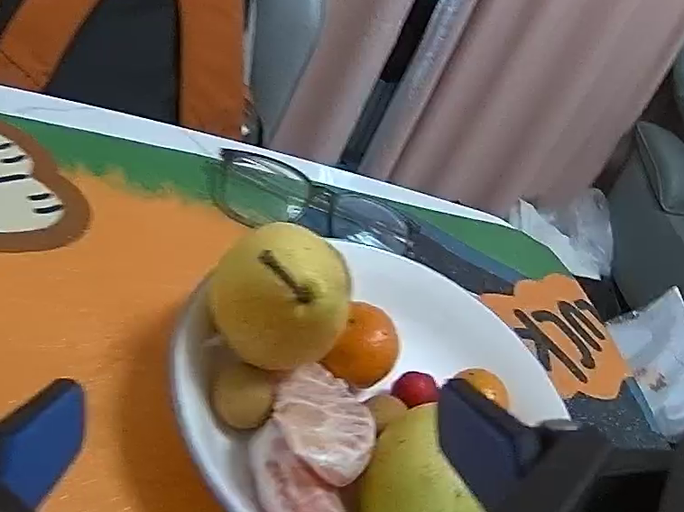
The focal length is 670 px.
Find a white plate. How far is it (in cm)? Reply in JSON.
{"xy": [447, 330], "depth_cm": 35.7}
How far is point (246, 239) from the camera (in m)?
0.272
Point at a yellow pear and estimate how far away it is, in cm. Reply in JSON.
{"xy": [281, 285], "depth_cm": 24.7}
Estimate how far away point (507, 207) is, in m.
1.990
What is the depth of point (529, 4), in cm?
152.6
